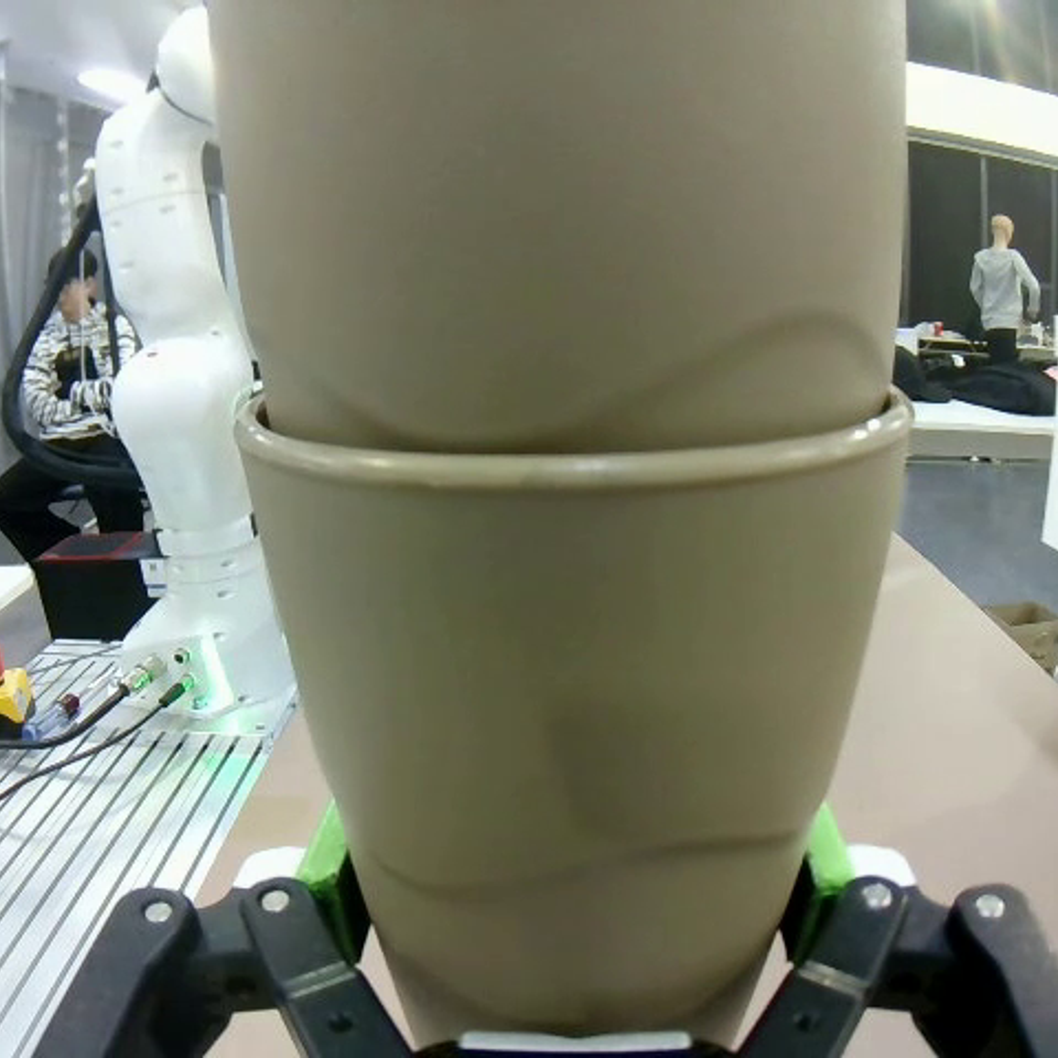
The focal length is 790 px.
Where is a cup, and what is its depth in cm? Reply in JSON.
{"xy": [576, 666], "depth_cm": 7.1}
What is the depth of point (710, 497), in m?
0.064
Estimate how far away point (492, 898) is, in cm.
8.8
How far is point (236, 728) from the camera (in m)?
0.789
